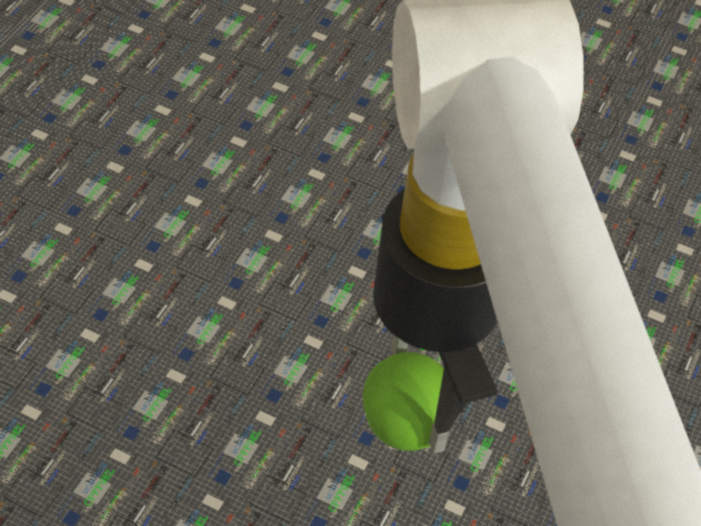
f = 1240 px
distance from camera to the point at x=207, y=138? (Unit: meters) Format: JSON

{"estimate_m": 2.16}

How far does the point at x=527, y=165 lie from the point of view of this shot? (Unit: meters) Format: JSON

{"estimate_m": 0.49}

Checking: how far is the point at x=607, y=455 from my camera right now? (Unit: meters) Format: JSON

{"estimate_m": 0.40}

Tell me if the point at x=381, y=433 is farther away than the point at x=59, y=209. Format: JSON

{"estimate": false}

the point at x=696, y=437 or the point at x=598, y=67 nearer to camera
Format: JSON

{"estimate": "point at x=696, y=437"}

